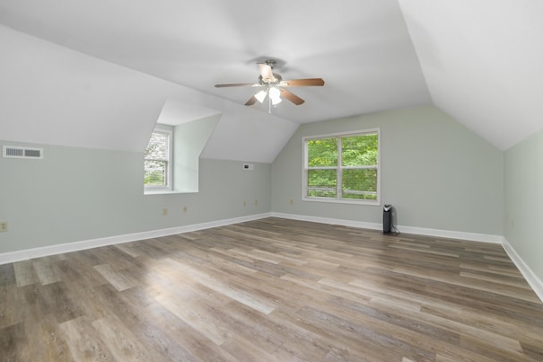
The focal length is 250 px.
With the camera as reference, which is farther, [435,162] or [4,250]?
[435,162]

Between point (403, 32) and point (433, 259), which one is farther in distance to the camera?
point (433, 259)

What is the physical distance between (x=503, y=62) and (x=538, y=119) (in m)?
0.84

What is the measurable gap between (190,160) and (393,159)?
4.09 m

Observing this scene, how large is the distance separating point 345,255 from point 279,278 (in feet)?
3.96

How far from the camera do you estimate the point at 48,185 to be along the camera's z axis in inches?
133

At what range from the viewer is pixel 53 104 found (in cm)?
305

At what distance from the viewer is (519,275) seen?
2.68m

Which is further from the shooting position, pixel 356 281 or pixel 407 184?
pixel 407 184

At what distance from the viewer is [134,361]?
142 centimetres

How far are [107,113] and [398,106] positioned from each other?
478cm

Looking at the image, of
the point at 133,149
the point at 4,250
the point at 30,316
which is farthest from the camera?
the point at 133,149

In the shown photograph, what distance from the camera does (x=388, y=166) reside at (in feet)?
16.4

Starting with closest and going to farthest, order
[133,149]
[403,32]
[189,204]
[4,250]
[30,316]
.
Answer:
[30,316], [403,32], [4,250], [133,149], [189,204]

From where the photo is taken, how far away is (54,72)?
279cm

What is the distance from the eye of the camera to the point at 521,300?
214 centimetres

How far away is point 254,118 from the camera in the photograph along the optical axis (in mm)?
5159

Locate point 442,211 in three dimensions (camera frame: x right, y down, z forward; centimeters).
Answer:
(301, 54, 445)

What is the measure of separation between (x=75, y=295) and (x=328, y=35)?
3281 mm

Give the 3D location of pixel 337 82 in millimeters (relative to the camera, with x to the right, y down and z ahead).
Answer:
(918, -1382, 3515)

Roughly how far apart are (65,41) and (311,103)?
11.3 ft

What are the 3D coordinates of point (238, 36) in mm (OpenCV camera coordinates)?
(-316, -1377, 2390)

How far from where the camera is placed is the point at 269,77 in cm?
290
